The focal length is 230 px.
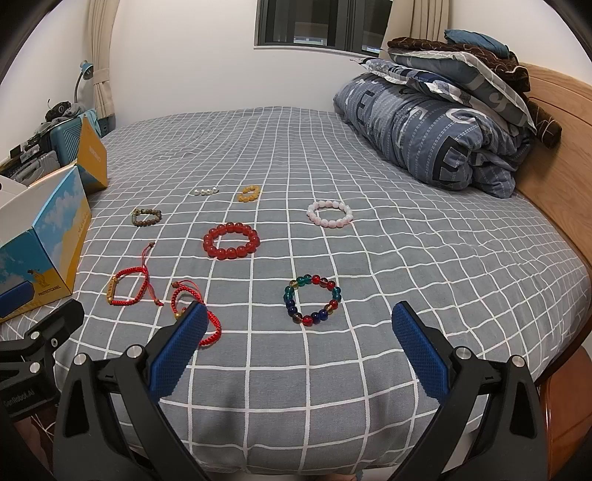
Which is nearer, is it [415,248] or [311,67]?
[415,248]

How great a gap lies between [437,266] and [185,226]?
14.57 inches

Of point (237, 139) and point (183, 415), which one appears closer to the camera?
point (183, 415)

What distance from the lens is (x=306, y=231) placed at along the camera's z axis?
1.083 feet

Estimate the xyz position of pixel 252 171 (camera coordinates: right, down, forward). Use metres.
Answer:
(-0.121, -0.166, 0.524)

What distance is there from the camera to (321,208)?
0.385m

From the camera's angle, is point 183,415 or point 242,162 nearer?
point 183,415

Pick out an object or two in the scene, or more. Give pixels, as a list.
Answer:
- pink bead bracelet [329,213]
- red bead bracelet [231,241]
- multicolour bead bracelet [313,300]
- brown bead bracelet [147,217]

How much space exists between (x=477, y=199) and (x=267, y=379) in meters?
0.645

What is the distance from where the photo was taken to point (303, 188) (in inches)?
17.54

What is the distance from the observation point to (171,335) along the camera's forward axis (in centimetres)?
7.5

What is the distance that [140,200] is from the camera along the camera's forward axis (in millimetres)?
380

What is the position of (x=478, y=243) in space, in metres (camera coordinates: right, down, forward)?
(0.312, 0.004, 0.317)

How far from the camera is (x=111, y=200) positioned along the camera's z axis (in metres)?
0.377

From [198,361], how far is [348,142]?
89.8 centimetres

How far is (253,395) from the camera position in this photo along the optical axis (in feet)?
0.474

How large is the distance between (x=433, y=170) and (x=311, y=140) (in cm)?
48.2

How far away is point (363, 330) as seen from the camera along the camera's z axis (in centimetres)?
20.4
